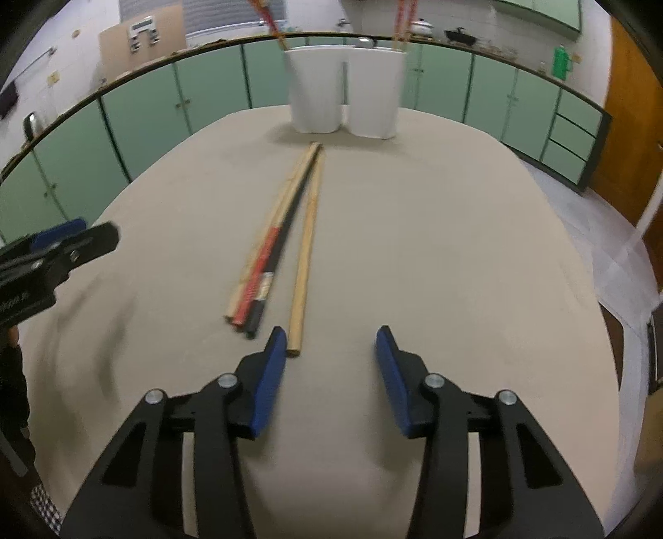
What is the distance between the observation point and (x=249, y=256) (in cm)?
16.9

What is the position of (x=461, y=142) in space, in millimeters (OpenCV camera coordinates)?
(187, -187, 300)

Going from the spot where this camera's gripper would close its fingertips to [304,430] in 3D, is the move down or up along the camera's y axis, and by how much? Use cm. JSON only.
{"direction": "down", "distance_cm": 3.6}

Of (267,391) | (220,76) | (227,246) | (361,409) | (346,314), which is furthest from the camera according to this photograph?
(220,76)

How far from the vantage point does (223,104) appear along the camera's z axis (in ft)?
3.89

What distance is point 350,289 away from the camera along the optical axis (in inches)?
5.87

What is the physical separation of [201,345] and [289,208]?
12.2 centimetres

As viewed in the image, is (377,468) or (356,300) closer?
(377,468)

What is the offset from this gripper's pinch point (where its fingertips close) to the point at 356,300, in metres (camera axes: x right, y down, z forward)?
(0.013, -0.020, 0.015)

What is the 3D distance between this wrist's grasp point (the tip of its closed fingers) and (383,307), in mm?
34

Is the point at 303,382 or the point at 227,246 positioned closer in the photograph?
the point at 303,382

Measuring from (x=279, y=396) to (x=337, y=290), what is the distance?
0.225 feet

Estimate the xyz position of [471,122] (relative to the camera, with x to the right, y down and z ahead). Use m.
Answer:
(1.157, -1.241, 1.618)

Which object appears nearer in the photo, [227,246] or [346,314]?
[346,314]

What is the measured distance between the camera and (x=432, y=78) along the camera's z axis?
1570mm

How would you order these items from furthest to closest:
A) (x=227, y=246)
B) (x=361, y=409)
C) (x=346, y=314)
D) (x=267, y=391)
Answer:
(x=227, y=246)
(x=346, y=314)
(x=361, y=409)
(x=267, y=391)

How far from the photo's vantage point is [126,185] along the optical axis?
1.00 metres

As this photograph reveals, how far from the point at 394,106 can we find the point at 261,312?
0.28m

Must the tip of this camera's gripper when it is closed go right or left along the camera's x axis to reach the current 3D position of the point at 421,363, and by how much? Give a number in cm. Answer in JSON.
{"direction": "right", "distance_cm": 3.3}

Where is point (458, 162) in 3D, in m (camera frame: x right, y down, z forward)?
(0.151, -0.131, 0.258)

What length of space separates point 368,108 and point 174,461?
34.8 centimetres

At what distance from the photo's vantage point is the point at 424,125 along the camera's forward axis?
0.34 m

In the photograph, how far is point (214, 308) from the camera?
142mm

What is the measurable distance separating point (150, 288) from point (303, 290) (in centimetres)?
11.8

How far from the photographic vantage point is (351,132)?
0.991ft

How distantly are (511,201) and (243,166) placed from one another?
0.966 ft

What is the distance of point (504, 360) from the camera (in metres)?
0.11
